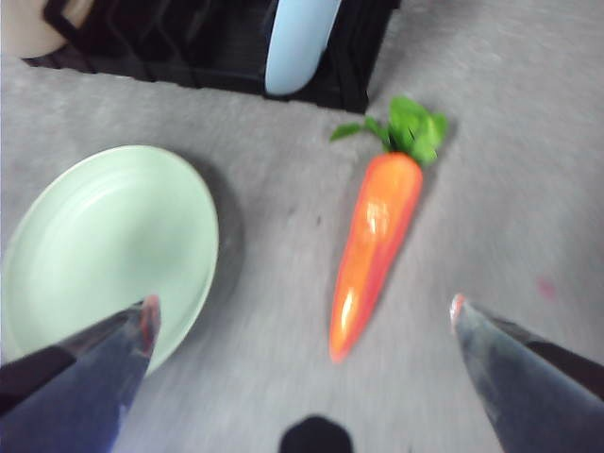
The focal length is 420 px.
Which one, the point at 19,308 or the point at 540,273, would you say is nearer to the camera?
the point at 540,273

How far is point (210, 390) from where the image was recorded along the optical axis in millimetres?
309

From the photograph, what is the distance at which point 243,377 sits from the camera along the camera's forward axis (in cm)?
30.6

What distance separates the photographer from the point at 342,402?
283 mm

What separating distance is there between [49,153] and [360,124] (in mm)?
315

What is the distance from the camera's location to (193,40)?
0.389m

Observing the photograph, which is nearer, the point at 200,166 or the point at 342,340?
the point at 342,340

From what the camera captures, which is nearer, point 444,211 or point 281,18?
point 281,18

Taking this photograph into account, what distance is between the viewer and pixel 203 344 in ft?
1.055

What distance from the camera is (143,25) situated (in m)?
0.404

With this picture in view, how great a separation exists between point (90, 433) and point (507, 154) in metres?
0.299

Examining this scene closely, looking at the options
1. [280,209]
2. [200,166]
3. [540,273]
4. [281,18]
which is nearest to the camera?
[281,18]

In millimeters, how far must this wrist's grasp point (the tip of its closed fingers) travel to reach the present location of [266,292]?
192

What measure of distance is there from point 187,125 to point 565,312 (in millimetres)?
334

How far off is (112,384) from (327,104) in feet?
0.966

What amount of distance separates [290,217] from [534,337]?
0.243 meters

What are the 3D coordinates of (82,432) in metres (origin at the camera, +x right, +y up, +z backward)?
(-0.049, -0.045, -0.093)

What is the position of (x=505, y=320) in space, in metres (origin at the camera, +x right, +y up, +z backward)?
(0.053, -0.026, -0.116)

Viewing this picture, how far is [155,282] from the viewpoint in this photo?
13.64 inches

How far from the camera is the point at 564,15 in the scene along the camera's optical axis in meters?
0.327

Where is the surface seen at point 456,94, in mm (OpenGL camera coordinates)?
(113, 101, -330)

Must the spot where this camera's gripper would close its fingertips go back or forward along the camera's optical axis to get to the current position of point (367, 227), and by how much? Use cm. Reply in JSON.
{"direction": "forward", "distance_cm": 14.7}

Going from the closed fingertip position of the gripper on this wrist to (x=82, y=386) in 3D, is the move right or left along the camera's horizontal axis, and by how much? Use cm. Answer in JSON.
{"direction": "left", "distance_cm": 4.8}

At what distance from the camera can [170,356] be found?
12.80 inches

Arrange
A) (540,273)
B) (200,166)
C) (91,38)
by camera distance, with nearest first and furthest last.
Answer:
(540,273) < (200,166) < (91,38)

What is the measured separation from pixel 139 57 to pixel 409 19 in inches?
9.68

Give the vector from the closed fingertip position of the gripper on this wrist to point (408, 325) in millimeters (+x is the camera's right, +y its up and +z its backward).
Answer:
(67, -42, -154)
